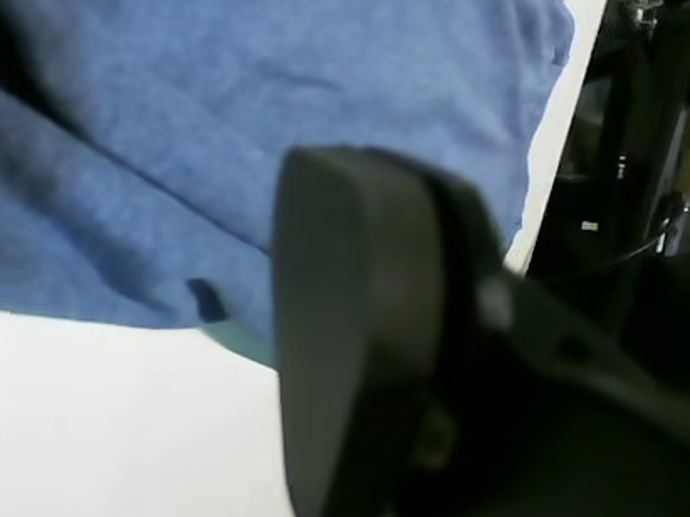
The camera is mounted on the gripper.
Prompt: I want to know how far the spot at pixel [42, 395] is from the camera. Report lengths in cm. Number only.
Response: 23.3

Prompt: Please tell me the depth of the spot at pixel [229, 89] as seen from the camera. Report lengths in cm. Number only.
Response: 28.3

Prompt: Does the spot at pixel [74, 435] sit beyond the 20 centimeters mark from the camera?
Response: Yep.

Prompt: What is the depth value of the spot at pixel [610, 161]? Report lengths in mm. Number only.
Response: 1053

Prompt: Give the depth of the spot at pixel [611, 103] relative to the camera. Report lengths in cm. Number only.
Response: 105.4

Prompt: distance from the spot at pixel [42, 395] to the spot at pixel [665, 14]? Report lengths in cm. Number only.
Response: 96.2

